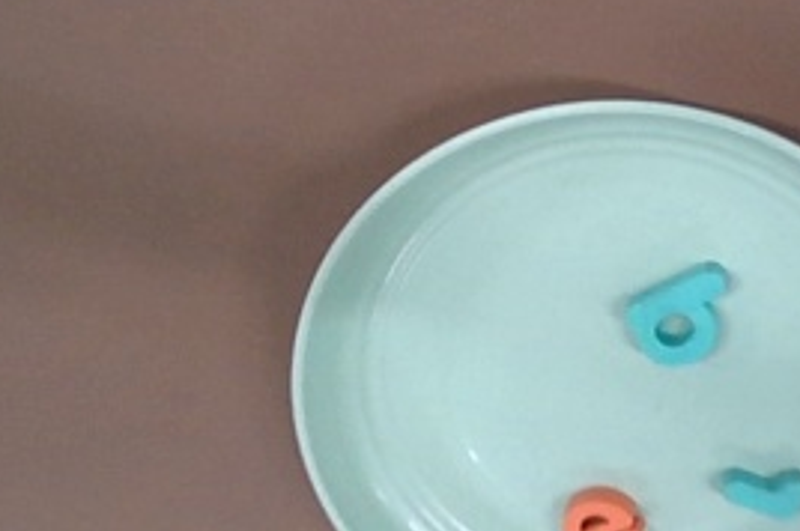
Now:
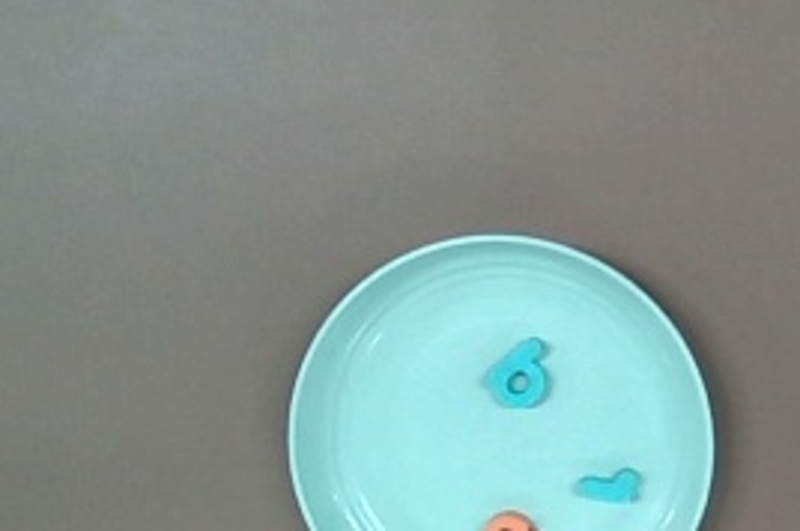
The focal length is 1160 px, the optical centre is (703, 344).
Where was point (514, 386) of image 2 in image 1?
[666, 330]
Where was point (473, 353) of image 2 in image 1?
[612, 263]
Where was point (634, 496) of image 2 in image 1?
[798, 510]
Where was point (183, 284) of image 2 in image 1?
[146, 32]
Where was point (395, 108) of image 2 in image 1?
out of view
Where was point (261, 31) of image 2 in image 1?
out of view
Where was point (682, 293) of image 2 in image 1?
out of view
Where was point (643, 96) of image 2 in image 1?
out of view
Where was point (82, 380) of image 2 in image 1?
out of view
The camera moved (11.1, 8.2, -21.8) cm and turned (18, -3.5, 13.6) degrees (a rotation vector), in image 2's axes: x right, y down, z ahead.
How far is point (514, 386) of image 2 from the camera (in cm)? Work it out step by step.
Match in image 1: (666, 330)
Lens distortion: small
With the camera's turn undone = (666, 330) rotated by (-18, 3.5, -13.6) degrees = (779, 703)
Parallax in y = 703 - 386 = 317 px
Pixels from centre = 703 - 344 = 359 px
Depth = (focal length * move down - pixels from centre * move ahead) / parallax = (1160 * 8.2 - 359 * (-21.8)) / 317 = (9512 - (-7826.2)) / 317 = 17338.2 / 317 = 54.7 cm
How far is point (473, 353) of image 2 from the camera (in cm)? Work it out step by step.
Match in image 1: (612, 263)
Lens distortion: small
With the camera's turn undone = (612, 263) rotated by (-18, 3.5, -13.6) degrees = (709, 646)
Parallax in y = 646 - 353 = 293 px
Pixels from centre = 646 - 344 = 302 px
Depth = (focal length * move down - pixels from centre * move ahead) / parallax = (1160 * 8.2 - 302 * (-21.8)) / 293 = (9512 - (-6583.6)) / 293 = 16095.6 / 293 = 54.9 cm
